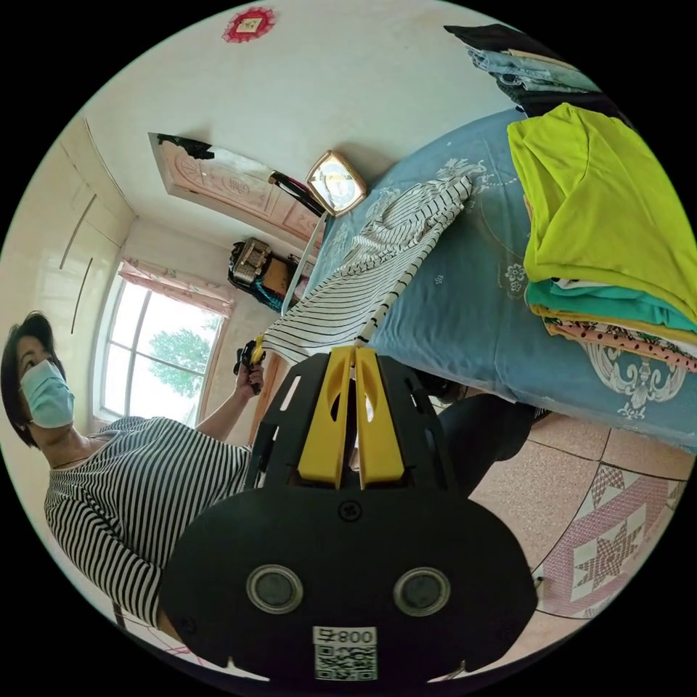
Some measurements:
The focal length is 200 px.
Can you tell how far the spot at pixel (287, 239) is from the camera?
Close to 245.2 cm.
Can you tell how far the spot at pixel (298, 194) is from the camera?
Close to 143.0 cm.
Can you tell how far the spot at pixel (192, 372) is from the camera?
Close to 322.4 cm.
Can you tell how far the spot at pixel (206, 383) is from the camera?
Close to 328.8 cm.
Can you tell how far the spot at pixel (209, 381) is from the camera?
Close to 331.5 cm.
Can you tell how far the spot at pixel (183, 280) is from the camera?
Close to 266.0 cm.
